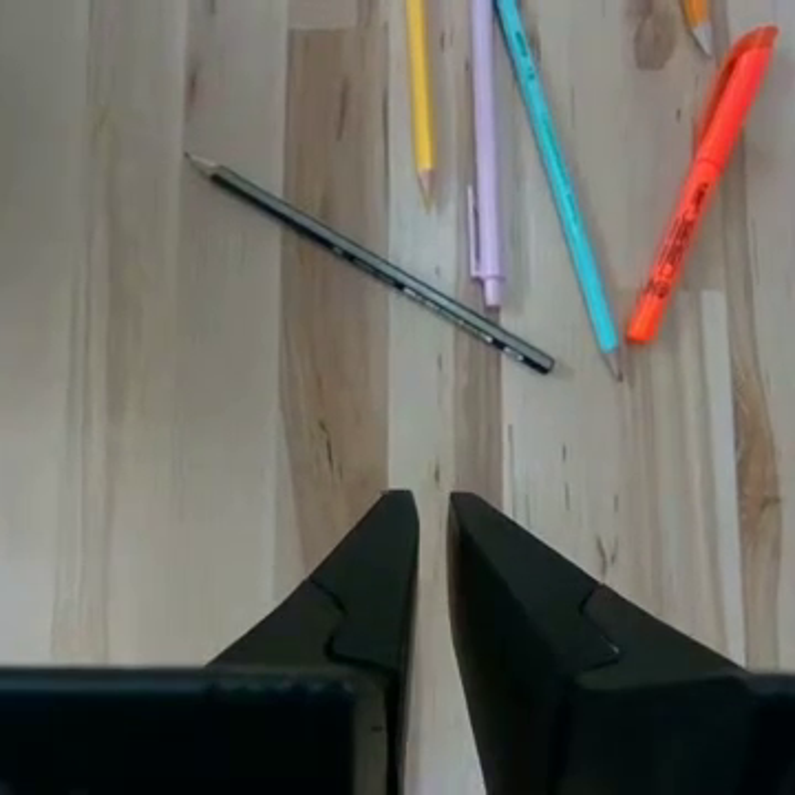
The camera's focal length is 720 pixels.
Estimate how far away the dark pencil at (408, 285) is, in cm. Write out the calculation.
True span ≈ 17.3 cm
Opposite edges: (188, 158), (551, 368)
Apparent span = √((551 - 188)² + (368 - 158)²) = 419 px
Depth = focal length · true span / apparent span = 720 · 17.3 / 419 = 29.7 cm
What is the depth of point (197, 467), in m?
0.29
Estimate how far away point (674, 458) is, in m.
0.28
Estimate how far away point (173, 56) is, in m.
0.30
